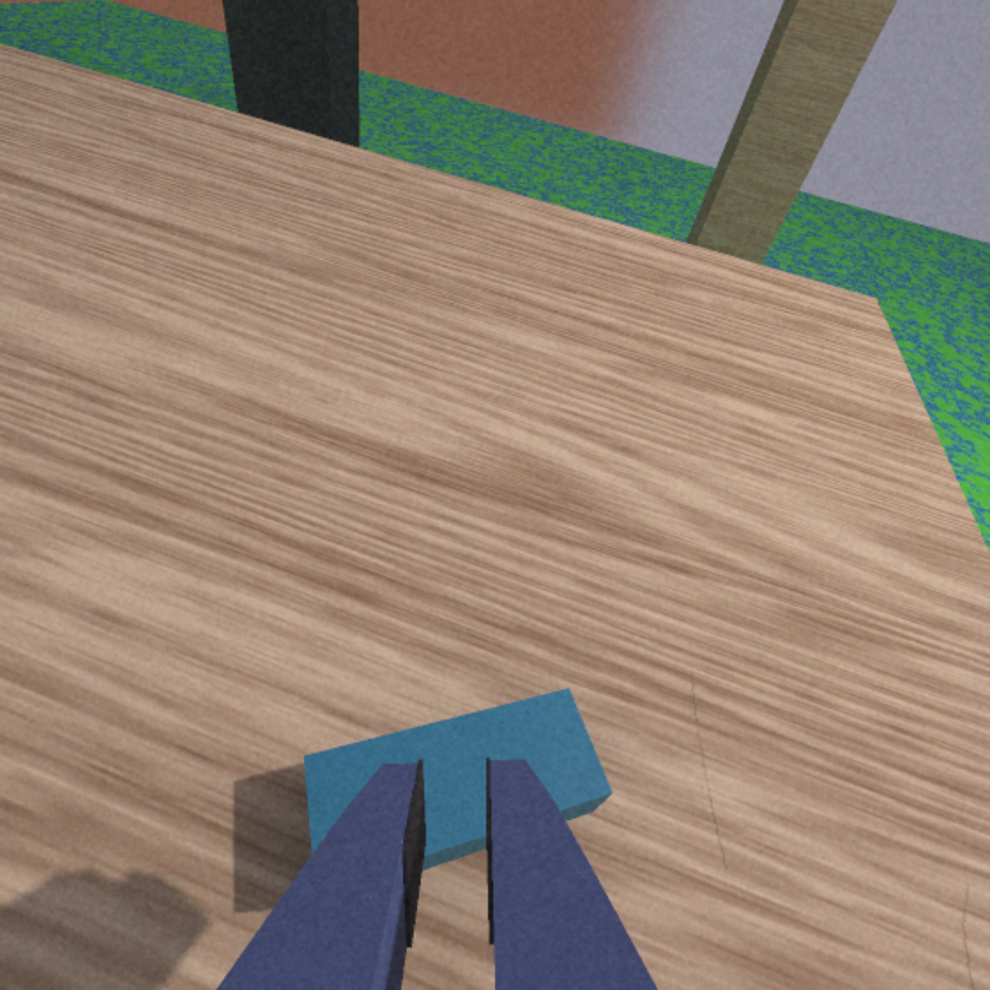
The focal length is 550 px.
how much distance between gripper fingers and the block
The gap between the jaw tips and the block is about 5.3 centimeters.
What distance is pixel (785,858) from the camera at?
The distance from the camera to pixel (785,858) is 17.6 centimeters.
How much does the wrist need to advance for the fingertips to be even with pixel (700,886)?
The approach depth from the fingertips to pixel (700,886) is about 4.8 centimeters.
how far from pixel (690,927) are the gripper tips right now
Straight-line range from the fingertips to pixel (690,927): 10.3 centimeters.
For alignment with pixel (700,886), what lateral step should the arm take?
The side-to-side move that centers the gripper on pixel (700,886) is 7.1 centimeters right.
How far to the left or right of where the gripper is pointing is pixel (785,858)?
The arm's lateral step to align the jaws with pixel (785,858) is 10.2 centimeters right.
